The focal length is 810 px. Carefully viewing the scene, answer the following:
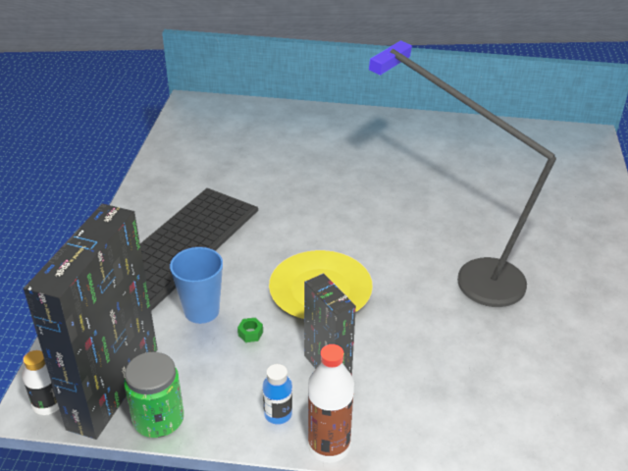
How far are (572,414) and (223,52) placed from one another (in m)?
1.19

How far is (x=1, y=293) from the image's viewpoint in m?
2.39

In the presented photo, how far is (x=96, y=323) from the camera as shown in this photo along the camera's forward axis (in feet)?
3.78

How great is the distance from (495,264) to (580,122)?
0.63 m

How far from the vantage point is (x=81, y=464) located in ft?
6.36

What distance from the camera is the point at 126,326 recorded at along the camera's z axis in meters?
1.24

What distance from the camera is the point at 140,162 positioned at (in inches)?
71.12

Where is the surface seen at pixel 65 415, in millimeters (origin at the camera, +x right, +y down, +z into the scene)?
(-371, 269, 1219)

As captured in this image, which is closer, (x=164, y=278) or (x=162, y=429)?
(x=162, y=429)

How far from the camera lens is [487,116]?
1.31 metres

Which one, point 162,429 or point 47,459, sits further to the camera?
point 47,459

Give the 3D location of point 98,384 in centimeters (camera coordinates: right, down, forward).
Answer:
(-31.6, 21.8, 119.8)

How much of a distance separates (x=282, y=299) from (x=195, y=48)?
80.9 centimetres

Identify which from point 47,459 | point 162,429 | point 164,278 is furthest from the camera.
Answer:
point 47,459

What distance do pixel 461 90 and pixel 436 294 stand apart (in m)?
0.67

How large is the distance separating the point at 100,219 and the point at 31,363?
244mm

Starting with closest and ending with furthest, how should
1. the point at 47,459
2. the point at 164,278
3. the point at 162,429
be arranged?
1. the point at 162,429
2. the point at 164,278
3. the point at 47,459

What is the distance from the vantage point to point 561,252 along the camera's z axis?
1578mm

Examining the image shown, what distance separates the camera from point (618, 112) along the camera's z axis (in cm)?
192.6

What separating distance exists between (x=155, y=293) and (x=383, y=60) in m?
0.57

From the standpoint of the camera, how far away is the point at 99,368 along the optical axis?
1190 mm

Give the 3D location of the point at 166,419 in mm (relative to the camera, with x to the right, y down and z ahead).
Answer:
(-220, 274, 1211)
